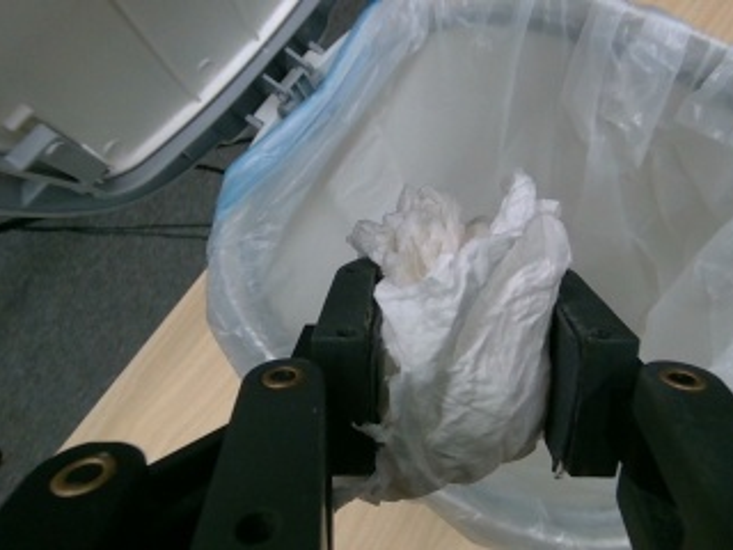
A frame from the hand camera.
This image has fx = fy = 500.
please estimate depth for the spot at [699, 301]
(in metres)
0.192m

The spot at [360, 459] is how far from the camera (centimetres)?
8.1cm

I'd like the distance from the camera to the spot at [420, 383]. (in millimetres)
81mm

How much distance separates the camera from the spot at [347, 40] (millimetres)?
210mm

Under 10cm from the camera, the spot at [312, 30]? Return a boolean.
false

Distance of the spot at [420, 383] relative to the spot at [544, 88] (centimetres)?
19.5cm

